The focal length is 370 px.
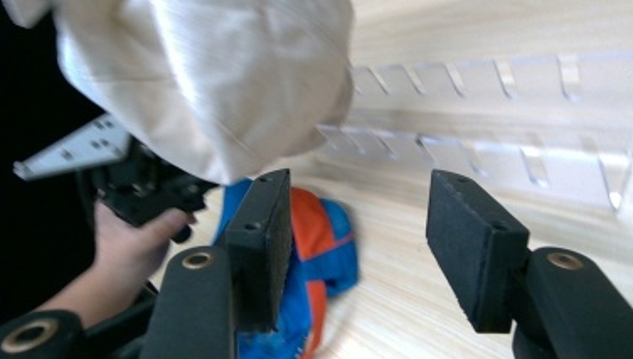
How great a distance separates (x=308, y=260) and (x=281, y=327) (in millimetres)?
86

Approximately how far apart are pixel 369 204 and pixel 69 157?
0.249 meters

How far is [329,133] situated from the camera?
0.335m

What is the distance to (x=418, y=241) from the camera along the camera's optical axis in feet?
0.972

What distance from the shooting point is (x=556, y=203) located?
239 millimetres

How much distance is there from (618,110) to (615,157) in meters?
0.032

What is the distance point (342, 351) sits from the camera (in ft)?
0.988

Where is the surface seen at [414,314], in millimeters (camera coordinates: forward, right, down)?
(273, 74, 101)

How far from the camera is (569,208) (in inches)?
9.13

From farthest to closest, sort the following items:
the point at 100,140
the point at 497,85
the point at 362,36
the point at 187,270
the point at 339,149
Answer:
the point at 362,36, the point at 339,149, the point at 100,140, the point at 497,85, the point at 187,270

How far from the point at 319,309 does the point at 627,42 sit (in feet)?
0.996

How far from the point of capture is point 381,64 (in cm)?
42.3

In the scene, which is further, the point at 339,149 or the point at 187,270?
the point at 339,149

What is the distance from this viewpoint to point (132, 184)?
30.1cm

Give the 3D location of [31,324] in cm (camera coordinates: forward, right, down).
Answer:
(5.8, -4.4, 2.2)

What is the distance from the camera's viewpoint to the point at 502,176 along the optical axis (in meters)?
0.242

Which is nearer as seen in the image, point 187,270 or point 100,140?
point 187,270
